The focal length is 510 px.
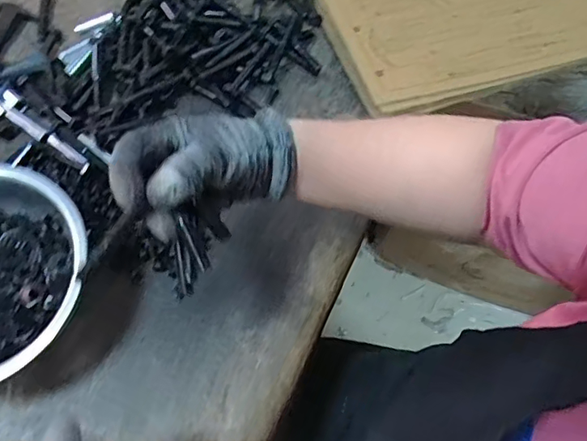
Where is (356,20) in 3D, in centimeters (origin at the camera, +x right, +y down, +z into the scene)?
(6.9, -22.1, 58.9)

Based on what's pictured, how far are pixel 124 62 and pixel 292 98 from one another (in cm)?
17.9

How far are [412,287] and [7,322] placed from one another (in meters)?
1.009

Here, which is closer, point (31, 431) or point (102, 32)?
point (31, 431)

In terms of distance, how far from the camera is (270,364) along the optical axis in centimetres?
41.2

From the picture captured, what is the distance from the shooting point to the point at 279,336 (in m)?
0.424

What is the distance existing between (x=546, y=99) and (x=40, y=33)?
99.1 cm

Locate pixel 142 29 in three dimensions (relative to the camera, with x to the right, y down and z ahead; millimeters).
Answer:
(-162, -202, 554)

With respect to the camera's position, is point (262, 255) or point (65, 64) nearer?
point (262, 255)

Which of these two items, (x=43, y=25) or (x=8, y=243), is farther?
(x=43, y=25)

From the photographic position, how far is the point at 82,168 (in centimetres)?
45.5

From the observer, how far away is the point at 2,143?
0.507 metres

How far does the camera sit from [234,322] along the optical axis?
0.426 meters

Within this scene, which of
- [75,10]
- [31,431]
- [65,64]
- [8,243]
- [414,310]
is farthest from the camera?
[414,310]

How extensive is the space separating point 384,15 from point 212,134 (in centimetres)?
36.1

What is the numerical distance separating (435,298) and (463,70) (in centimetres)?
79.7

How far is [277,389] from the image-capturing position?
1.319 feet

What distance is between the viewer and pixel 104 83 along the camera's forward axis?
1.777 feet

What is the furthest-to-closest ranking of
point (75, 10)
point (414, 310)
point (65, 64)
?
1. point (414, 310)
2. point (75, 10)
3. point (65, 64)

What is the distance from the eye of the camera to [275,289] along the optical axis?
44.4cm

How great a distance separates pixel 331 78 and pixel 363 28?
67mm

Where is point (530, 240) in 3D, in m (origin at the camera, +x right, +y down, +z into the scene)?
(0.141, 0.013, 0.310)

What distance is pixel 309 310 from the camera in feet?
1.428
